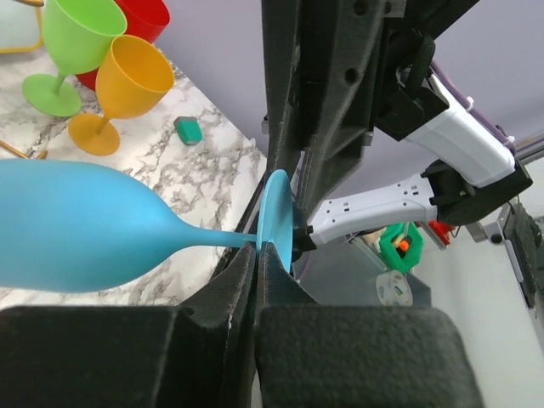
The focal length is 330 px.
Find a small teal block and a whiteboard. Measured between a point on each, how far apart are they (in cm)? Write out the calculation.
Small teal block: at (188, 127), depth ≈ 63.9 cm
Whiteboard: at (19, 19), depth ≈ 44.8 cm
Offset in the image plane ≈ 20.6 cm
Depth offset = 63.9 − 44.8 = 19.1 cm
Straight-line distance = √(offset in the image plane² + depth offset²) = √(20.6² + 19.1²) = 28.1 cm
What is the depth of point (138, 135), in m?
0.57
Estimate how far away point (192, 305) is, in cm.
7.8
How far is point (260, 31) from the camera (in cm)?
68.2
